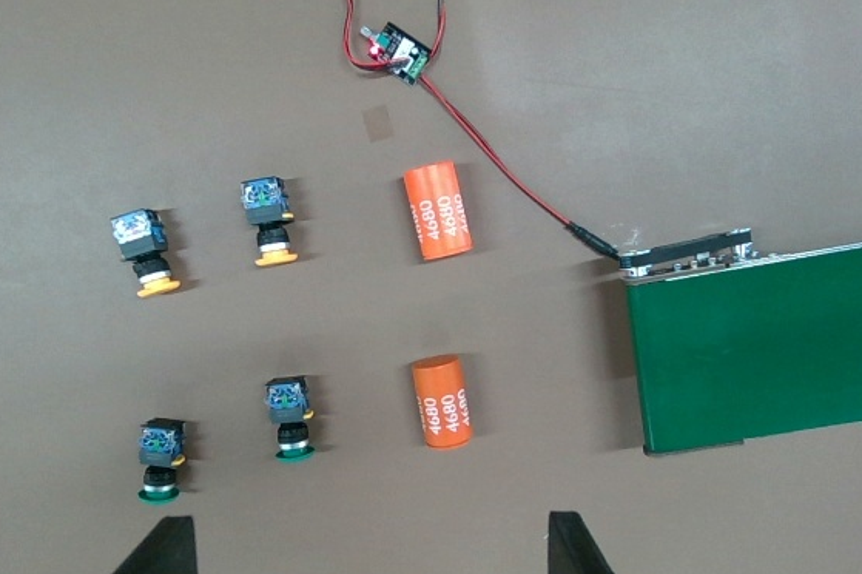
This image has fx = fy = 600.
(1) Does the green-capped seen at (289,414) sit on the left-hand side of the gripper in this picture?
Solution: yes
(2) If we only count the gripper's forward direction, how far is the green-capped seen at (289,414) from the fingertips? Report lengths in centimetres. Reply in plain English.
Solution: The approach depth from the fingertips to the green-capped seen at (289,414) is about 39.5 centimetres.
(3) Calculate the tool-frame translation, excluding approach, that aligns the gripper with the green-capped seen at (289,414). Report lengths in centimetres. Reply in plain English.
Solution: Aligning the claw with the green-capped seen at (289,414) in gripper coordinates takes 10.8 centimetres left and 7.9 centimetres down.
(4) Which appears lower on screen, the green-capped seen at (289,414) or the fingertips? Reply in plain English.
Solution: In the photo, the fingertips appear lower than the green-capped seen at (289,414).
